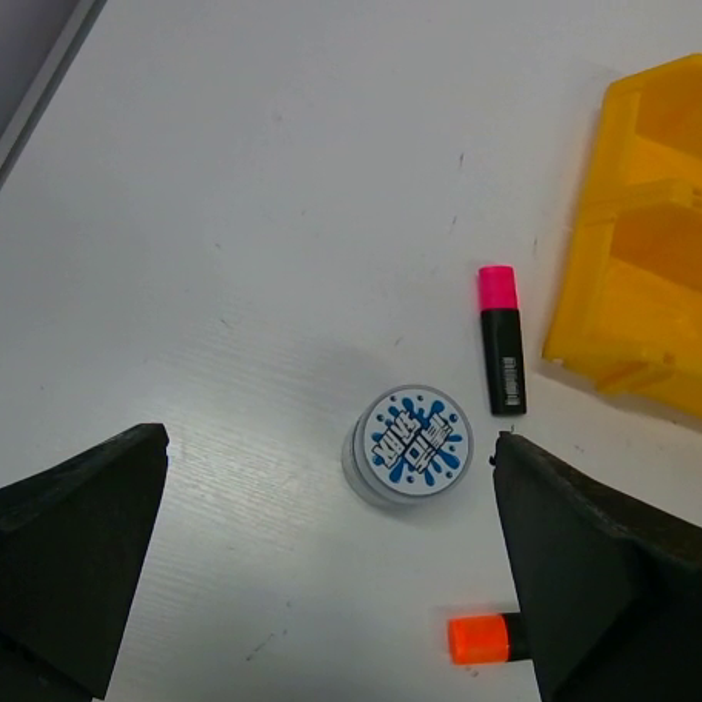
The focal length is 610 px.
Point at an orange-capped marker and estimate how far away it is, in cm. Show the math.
Location: (482, 639)
Edge pixels: (484, 617), (489, 663)
Apparent size = √((489 − 484)² + (663 − 617)²) = 46 px
Physical size ≈ 2.6 cm
Depth = focal length × physical size / apparent size = 610 × 2.6 / 46 = 34.5 cm
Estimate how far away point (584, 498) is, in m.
0.098
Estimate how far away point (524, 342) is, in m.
0.429
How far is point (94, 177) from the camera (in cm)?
42.1
